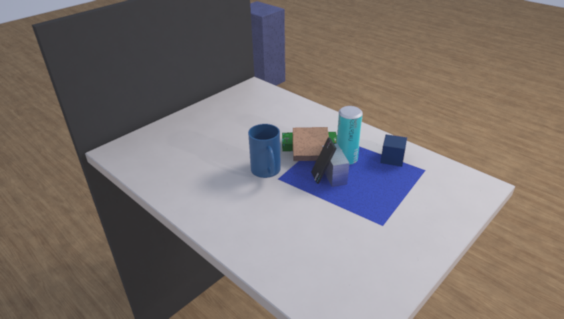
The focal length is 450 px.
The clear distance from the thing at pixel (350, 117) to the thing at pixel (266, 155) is 0.134 m.
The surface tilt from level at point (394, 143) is 2°.
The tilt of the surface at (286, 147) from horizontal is 88°.
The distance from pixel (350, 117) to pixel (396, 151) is 0.146 m.
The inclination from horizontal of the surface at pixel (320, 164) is 68°.
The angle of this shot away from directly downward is 54°.
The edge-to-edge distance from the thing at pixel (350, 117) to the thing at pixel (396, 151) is 0.053 m.
